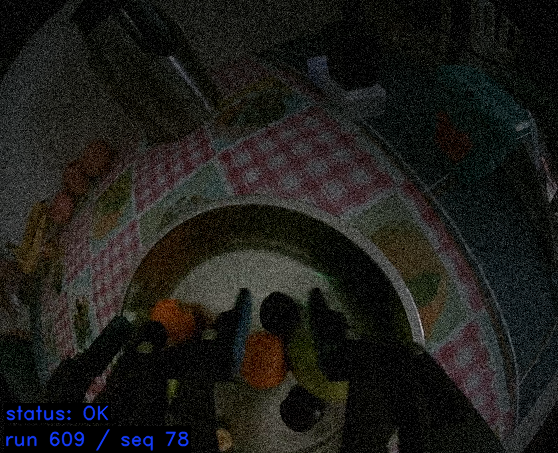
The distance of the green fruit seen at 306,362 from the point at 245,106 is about 10.8 in.
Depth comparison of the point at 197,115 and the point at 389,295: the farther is the point at 197,115.
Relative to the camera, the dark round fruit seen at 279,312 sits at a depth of 4.5 in.
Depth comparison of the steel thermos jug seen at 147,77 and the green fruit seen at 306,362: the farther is the steel thermos jug.
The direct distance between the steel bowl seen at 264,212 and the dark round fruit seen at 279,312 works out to 2.6 in.
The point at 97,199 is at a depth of 10.7 in.
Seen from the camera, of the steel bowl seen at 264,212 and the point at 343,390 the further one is the steel bowl seen at 264,212.
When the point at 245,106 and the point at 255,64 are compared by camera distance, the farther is the point at 255,64.
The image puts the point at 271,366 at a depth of 4.1 in.
